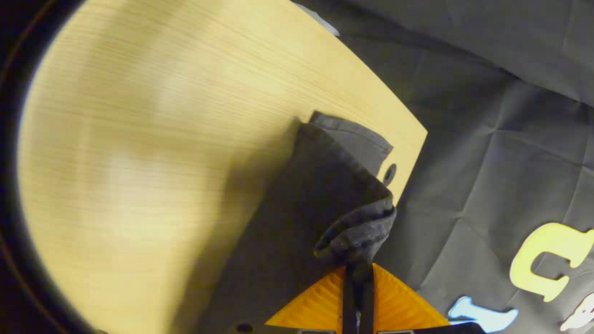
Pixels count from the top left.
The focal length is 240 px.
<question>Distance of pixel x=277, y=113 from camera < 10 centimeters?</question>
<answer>Nope.</answer>
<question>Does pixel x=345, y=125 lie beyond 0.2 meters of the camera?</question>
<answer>Yep.</answer>
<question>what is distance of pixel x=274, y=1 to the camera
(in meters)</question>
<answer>0.156 meters.</answer>
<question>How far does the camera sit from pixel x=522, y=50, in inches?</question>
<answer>15.5 inches.</answer>
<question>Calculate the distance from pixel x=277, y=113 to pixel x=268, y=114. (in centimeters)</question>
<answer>1.0 centimeters.</answer>
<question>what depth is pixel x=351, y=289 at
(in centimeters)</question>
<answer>10.1 centimeters.</answer>
